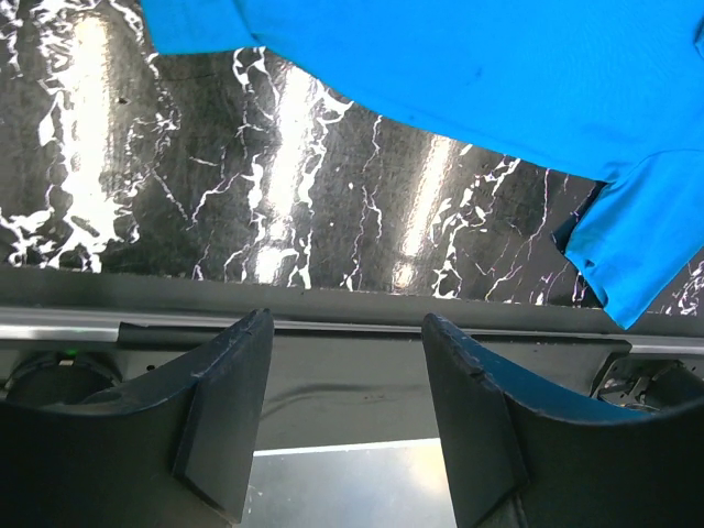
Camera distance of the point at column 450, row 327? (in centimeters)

About 12.7 centimeters.

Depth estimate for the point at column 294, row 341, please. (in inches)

About 13.3 inches.

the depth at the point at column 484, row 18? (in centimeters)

About 26.7 centimeters.

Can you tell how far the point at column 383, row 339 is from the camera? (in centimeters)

About 36.8 centimeters.

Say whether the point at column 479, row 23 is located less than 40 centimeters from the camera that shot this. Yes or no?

Yes.

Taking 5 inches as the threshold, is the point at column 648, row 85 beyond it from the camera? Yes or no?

Yes.

